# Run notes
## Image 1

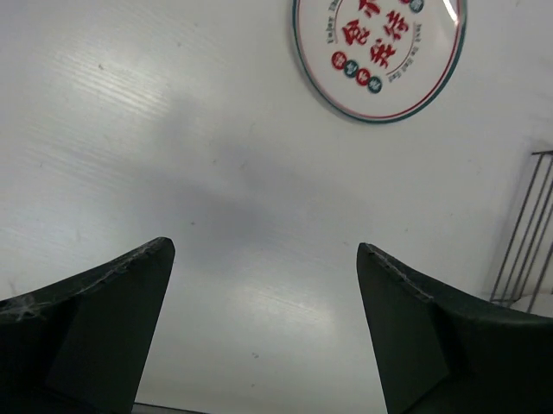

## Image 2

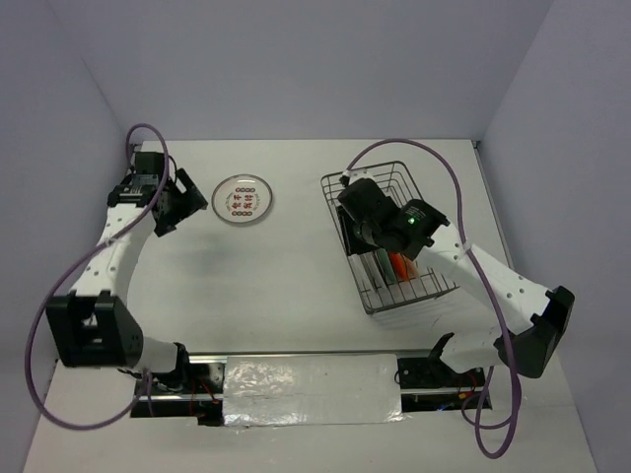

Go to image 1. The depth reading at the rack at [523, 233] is 17.4 inches.
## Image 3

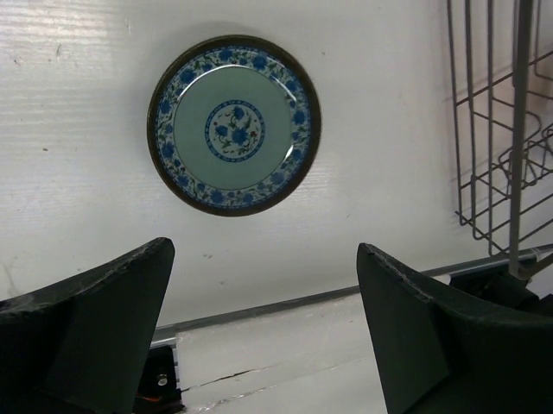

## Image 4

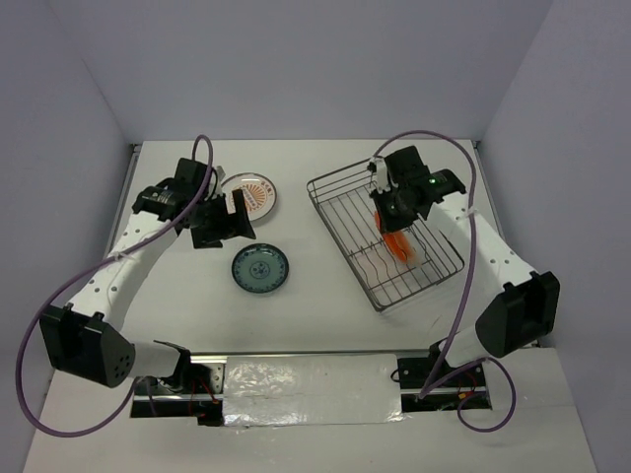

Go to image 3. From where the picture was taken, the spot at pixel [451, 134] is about 15.4 inches away.
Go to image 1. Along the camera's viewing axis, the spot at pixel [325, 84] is 12.7 inches out.
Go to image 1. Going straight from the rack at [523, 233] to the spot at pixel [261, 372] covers 15.0 inches.
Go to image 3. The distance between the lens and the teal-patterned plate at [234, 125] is 11.6 inches.
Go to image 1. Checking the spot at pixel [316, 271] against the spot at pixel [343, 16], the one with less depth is the spot at pixel [343, 16].
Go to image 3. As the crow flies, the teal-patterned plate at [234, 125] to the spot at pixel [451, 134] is 10.2 inches.
